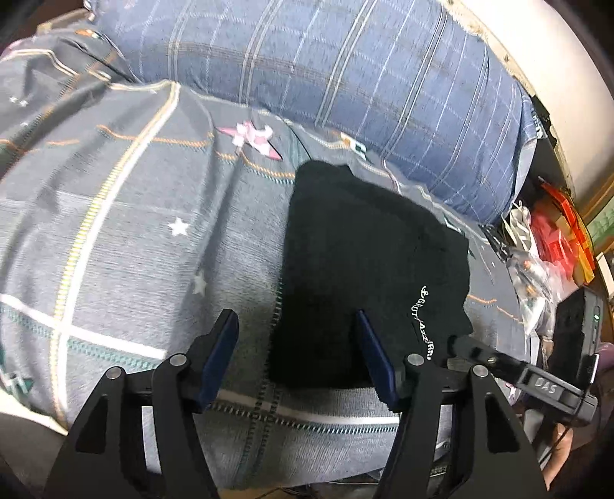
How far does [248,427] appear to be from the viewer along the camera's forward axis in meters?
0.12

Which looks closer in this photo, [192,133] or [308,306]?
[308,306]

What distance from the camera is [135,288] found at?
0.13 meters

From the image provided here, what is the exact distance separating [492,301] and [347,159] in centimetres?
36.3

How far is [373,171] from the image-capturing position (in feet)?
1.25

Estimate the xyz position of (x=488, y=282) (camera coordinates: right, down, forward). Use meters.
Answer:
(0.366, 0.060, 0.343)

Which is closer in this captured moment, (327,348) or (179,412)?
(179,412)

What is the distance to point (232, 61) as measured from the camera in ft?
1.00

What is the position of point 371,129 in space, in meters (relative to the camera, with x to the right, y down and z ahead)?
(0.140, -0.233, 0.397)

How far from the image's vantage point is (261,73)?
32.5 cm

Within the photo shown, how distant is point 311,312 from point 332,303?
1.5 centimetres

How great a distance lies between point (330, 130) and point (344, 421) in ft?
1.45

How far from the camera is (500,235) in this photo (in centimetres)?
50.0

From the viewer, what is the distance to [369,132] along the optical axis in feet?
1.31

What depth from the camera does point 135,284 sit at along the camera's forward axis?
13.1 cm

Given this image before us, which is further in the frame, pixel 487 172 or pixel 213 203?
pixel 487 172

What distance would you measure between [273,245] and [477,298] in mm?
344

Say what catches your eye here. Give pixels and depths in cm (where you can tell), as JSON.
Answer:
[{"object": "blue checked pillow", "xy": [345, 77], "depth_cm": 33.3}, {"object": "bed", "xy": [127, 238], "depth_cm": 14.3}, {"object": "black pants", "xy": [368, 265]}]
